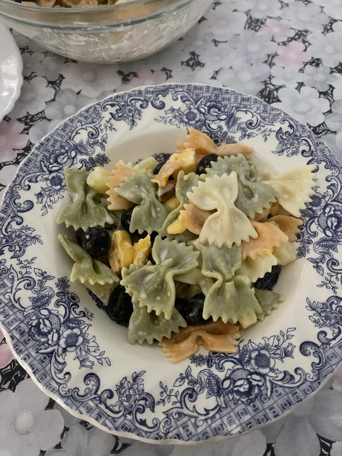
1. camera to the black olive @ 120,305 distance pls
Depth: 29.3 cm.
2. How far does point 339,102 lie from the point of view of this shot?
It's roughly 39.6 cm from the lens.
3. Give me the depth of point 195,118.
I'd say 34.4 cm.
4. How far off is point 17,127 from the black olive @ 120,305?
Best guess: 20.0 cm.
5. Check if point 341,335 is closer to camera than point 17,127. (yes/no)
Yes
